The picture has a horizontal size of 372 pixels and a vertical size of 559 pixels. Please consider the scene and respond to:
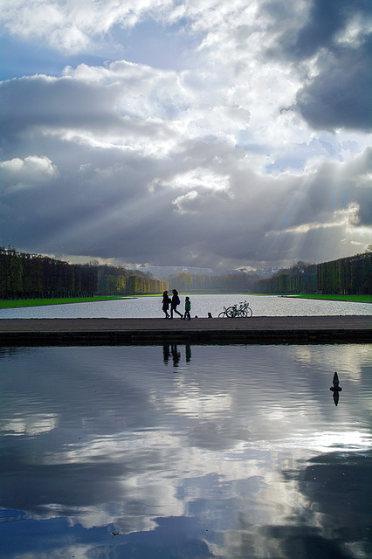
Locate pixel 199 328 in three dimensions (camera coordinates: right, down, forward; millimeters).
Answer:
(740, 2697, 32156)

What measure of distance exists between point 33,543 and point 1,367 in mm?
14010

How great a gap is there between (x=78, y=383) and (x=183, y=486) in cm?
871

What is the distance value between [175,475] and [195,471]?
30cm

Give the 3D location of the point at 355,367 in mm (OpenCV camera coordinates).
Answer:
(5260, 2718, 18219)

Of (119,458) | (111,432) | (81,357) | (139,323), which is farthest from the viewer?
(139,323)

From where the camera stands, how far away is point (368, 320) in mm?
39875

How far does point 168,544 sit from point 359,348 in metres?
20.2

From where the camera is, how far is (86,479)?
7379 mm

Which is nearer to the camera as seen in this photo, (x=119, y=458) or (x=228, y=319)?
(x=119, y=458)

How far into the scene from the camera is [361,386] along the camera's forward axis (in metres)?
14.6

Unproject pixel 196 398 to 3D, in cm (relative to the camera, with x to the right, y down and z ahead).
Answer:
(24, 264, 1304)

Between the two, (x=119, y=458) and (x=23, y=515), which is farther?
(x=119, y=458)

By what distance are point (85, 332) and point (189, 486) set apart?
22.1 metres

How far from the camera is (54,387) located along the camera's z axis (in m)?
14.6

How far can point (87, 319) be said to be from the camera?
1750 inches

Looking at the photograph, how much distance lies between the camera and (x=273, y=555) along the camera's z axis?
5234 millimetres

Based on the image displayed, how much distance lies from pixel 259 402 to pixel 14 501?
6.79 metres

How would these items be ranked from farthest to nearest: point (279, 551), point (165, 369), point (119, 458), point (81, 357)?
point (81, 357)
point (165, 369)
point (119, 458)
point (279, 551)

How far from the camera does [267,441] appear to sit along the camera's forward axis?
9.17 meters

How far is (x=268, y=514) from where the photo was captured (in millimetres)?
6145

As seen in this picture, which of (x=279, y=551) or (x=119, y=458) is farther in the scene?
(x=119, y=458)

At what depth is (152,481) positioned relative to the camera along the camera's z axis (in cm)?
727
